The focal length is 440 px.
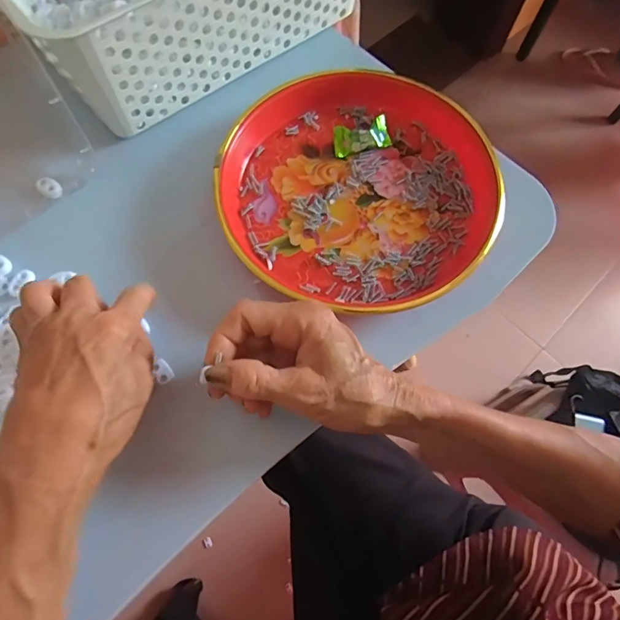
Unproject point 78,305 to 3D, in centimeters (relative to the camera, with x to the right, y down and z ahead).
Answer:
(-13.3, -0.3, 25.6)

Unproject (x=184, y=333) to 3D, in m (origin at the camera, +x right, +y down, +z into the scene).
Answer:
(-0.097, 0.018, 0.341)

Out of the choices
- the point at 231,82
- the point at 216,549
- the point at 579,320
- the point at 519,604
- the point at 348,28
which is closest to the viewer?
the point at 519,604

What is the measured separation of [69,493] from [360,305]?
0.215 m

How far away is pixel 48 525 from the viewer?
0.198 meters

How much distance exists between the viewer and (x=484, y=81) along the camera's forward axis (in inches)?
59.88

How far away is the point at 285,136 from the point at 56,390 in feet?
0.901

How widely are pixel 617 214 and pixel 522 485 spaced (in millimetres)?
1404

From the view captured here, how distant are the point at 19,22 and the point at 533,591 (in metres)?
0.556

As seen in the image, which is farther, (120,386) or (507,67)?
(507,67)

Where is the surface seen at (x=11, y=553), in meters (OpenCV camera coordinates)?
(-0.130, 0.106, 0.193)

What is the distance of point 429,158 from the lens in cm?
38.1

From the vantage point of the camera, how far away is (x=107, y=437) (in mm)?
224

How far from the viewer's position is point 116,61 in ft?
1.043

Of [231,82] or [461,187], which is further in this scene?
[231,82]

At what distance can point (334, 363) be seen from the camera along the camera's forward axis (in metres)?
0.253

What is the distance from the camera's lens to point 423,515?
41.7 cm

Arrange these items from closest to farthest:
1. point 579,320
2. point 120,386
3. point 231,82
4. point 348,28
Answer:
point 120,386
point 231,82
point 348,28
point 579,320

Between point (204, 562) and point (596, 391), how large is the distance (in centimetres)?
79.9

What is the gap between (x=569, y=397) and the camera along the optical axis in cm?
72.4

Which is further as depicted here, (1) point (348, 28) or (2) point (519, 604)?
(1) point (348, 28)

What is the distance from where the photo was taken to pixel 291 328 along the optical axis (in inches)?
10.29

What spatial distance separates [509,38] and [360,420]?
67.96 inches
